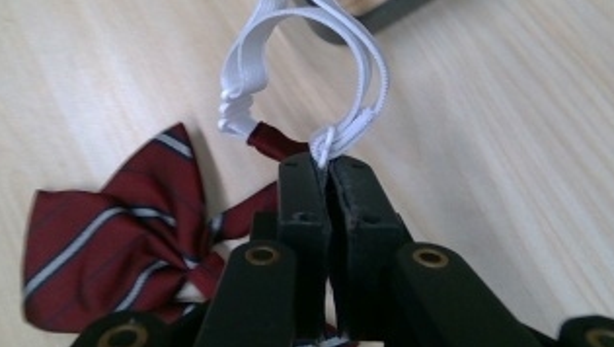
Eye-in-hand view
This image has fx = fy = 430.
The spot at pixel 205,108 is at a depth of 7.6 inches.
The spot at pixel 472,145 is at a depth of 7.4 inches.
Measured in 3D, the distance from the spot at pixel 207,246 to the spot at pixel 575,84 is 6.7 inches.
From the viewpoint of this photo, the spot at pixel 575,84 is 7.4 inches away.
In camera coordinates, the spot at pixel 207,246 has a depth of 7.0 inches.
